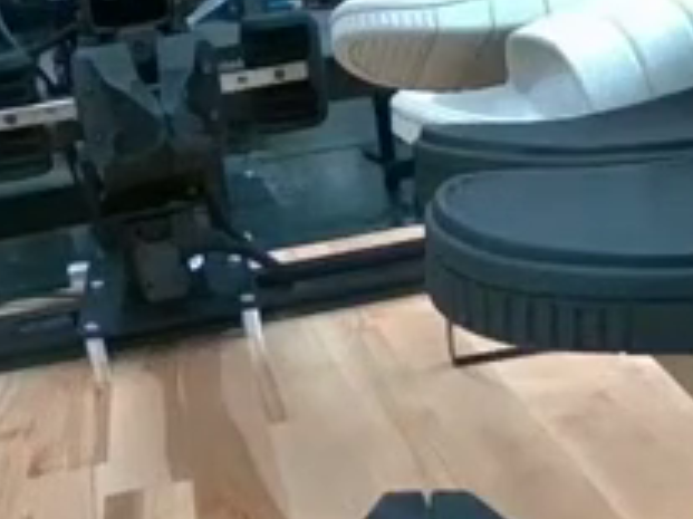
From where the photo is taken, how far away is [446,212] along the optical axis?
10.97 inches

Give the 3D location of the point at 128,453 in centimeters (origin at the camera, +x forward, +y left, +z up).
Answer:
(58.7, 12.0, -10.7)

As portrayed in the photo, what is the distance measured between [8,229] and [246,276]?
1.404ft

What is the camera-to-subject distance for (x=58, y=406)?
66.6cm

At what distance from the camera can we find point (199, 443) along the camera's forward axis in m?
0.584

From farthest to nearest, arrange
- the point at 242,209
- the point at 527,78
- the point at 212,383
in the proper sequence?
the point at 242,209
the point at 212,383
the point at 527,78

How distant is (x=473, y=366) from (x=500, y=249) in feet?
1.295

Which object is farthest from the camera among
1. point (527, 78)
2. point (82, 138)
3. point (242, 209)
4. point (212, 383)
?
point (242, 209)

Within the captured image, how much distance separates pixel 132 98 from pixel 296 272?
0.278 metres

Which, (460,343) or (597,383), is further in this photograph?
(460,343)

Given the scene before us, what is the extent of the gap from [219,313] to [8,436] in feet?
0.582

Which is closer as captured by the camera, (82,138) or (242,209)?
(82,138)

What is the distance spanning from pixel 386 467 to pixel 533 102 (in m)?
0.198

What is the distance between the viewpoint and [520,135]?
341mm

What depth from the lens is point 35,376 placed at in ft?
2.380

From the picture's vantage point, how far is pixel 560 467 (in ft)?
1.661

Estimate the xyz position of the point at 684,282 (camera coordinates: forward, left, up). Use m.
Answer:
(0.227, -0.070, -0.005)

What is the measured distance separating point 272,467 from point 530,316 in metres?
0.323

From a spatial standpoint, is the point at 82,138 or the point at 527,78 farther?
the point at 82,138

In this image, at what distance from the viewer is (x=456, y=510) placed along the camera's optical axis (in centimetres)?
9.9

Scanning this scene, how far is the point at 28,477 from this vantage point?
22.45 inches

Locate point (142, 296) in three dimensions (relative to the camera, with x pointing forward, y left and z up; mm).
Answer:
(762, 144, -27)

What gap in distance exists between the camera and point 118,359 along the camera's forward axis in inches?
28.86
